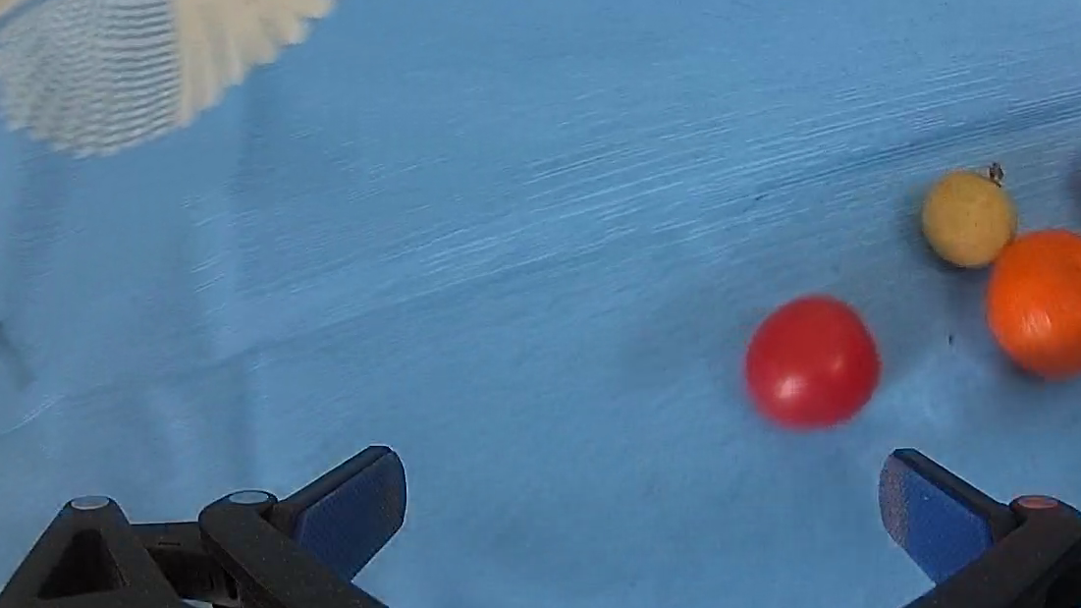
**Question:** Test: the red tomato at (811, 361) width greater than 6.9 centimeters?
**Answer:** No.

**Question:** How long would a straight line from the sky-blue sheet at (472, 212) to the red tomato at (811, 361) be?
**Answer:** About 11 centimeters.

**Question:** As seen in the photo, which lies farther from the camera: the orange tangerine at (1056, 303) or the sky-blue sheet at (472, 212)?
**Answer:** The sky-blue sheet.

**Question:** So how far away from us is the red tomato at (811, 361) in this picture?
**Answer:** About 16 centimeters.

